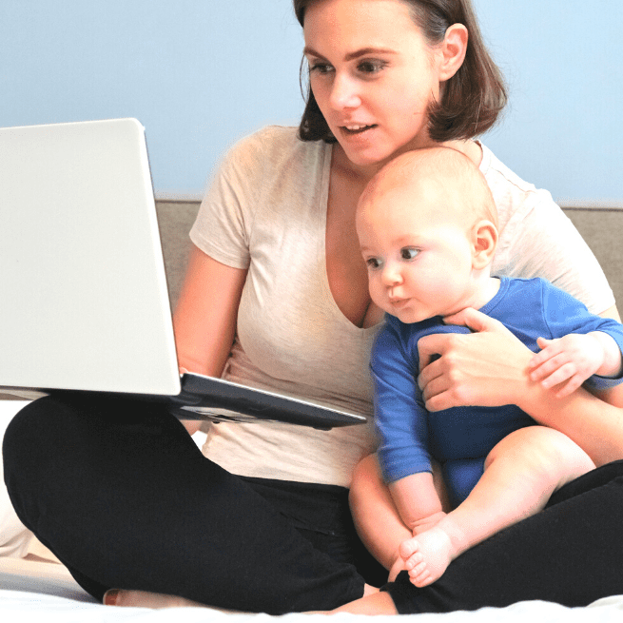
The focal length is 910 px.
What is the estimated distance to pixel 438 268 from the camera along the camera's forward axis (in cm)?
107

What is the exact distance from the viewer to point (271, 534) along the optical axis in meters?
1.02

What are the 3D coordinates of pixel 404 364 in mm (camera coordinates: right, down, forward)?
(116, 66, 1136)

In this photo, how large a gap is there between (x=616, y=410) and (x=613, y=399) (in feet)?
0.19

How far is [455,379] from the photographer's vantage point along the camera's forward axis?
1.04 m

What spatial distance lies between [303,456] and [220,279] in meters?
0.28

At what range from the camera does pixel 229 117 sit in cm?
202

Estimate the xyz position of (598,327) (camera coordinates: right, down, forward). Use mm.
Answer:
(347, 20, 1089)

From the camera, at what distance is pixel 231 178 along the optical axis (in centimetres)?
129

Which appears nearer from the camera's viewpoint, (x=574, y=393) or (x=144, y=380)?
(x=144, y=380)

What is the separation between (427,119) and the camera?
1200mm

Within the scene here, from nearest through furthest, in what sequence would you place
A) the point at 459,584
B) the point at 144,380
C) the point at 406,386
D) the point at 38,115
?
the point at 144,380 < the point at 459,584 < the point at 406,386 < the point at 38,115

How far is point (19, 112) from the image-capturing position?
205 cm

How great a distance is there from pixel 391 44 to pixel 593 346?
1.47 ft

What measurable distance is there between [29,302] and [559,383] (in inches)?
23.1

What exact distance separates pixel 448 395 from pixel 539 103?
112cm

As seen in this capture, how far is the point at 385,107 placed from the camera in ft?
3.75

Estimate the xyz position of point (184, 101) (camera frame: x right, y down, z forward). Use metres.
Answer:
(-0.28, -0.47, 2.02)

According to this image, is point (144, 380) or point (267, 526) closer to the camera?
point (144, 380)

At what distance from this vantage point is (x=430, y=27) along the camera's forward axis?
117 cm

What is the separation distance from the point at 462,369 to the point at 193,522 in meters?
0.34

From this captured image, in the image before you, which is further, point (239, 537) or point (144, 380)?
point (239, 537)

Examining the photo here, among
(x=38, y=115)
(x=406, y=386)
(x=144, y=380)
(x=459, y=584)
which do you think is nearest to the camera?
(x=144, y=380)
